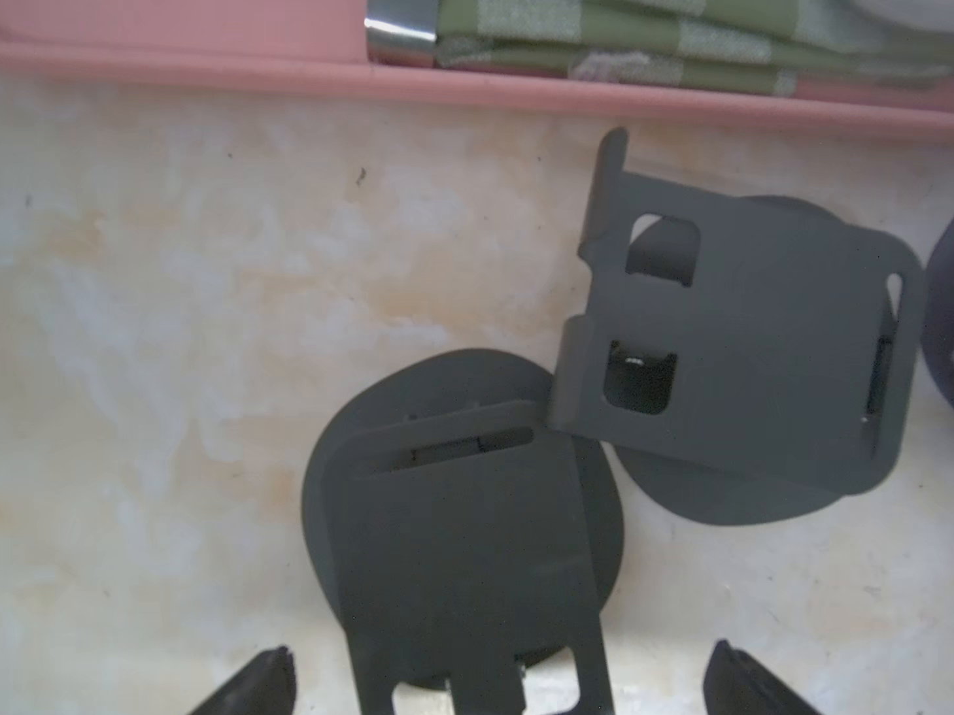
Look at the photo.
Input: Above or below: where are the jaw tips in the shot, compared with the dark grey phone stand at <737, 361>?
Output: below
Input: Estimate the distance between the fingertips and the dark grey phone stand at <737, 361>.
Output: 3.3 inches
